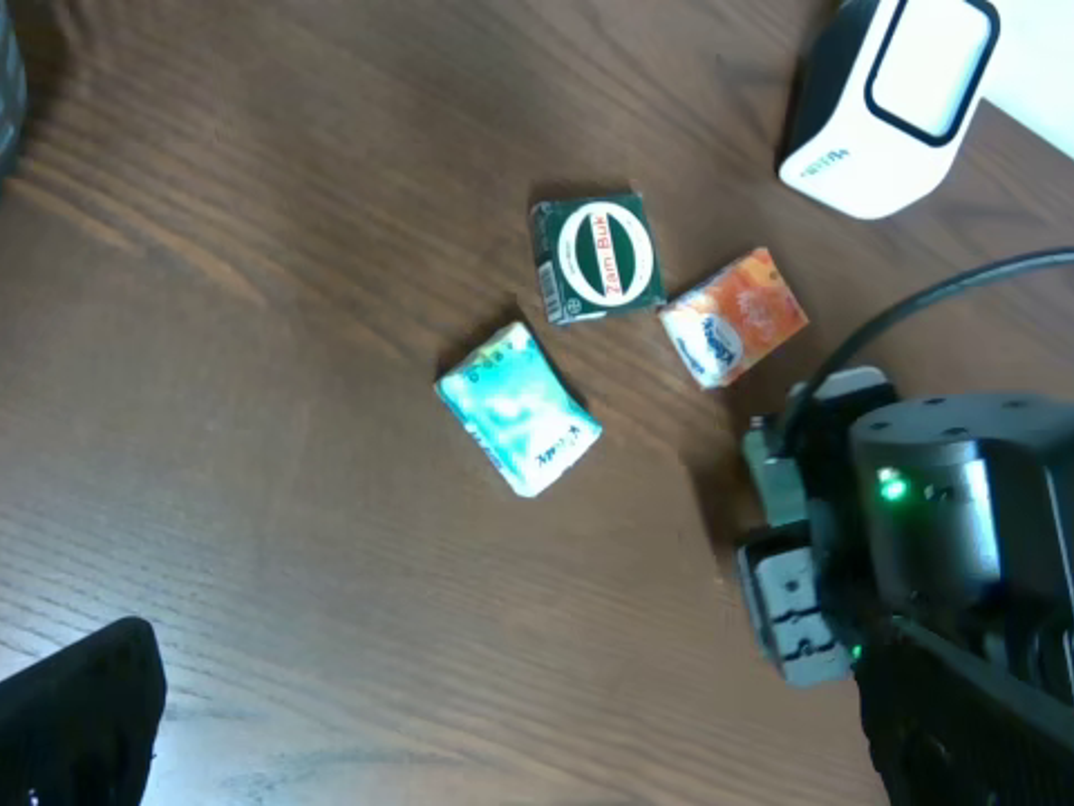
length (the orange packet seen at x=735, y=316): 7.7 centimeters
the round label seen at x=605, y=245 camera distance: 39.2 centimeters
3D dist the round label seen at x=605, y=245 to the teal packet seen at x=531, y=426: 10.9 centimeters
